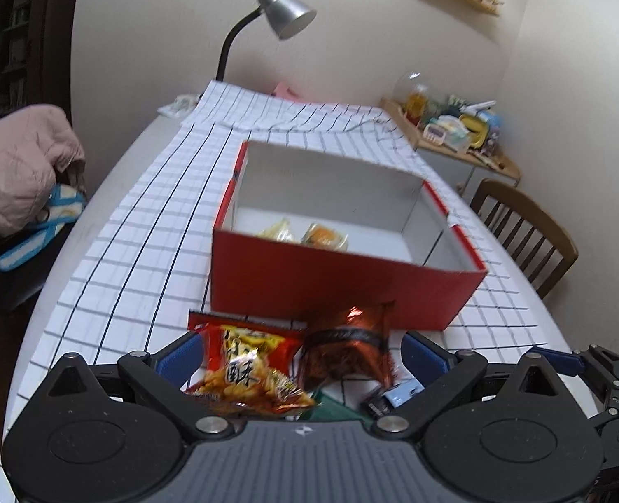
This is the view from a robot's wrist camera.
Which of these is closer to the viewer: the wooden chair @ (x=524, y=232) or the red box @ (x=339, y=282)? red box
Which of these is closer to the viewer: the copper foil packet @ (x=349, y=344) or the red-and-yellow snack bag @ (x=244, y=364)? red-and-yellow snack bag
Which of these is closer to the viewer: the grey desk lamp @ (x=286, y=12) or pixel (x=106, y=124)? grey desk lamp @ (x=286, y=12)
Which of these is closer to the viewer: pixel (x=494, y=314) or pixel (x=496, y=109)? pixel (x=494, y=314)
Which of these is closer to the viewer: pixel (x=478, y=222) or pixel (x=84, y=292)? pixel (x=84, y=292)
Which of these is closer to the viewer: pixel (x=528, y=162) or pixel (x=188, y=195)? pixel (x=188, y=195)
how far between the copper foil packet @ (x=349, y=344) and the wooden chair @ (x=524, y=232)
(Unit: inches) 43.3
